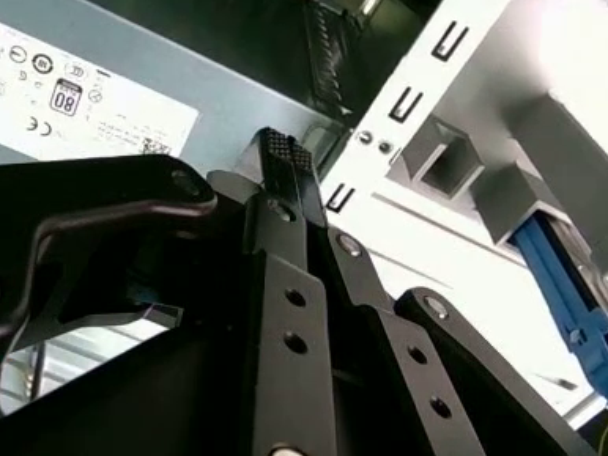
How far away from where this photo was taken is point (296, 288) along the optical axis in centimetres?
9.8

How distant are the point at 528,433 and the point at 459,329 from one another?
2.3cm

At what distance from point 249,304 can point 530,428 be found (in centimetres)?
4.8

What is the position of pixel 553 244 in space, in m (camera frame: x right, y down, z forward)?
(0.135, 0.009, 0.354)

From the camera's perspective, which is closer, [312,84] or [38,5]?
[38,5]

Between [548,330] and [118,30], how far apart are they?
1.346ft

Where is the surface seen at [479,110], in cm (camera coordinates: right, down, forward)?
(10.2, -6.9, 37.6)

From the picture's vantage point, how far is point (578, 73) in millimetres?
365

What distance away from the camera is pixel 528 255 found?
0.36 m

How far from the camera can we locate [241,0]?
0.26 meters

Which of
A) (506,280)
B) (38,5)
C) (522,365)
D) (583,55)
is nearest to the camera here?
(38,5)

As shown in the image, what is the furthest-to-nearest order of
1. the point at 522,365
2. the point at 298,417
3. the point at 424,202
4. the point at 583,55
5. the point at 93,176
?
the point at 522,365 > the point at 424,202 > the point at 583,55 > the point at 93,176 > the point at 298,417

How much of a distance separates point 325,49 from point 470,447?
0.21 metres

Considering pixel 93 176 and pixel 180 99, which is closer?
pixel 93 176

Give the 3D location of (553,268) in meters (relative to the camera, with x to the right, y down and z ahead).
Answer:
(0.131, 0.021, 0.345)

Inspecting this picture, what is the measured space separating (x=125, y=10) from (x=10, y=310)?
0.484 feet

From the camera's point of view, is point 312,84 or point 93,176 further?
point 312,84

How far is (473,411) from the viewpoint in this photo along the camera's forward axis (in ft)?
0.35

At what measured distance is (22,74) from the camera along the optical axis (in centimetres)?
19.3

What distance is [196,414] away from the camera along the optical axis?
0.250ft

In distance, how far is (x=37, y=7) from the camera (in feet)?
0.60

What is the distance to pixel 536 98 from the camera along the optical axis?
0.37 metres

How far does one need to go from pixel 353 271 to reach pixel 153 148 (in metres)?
0.12
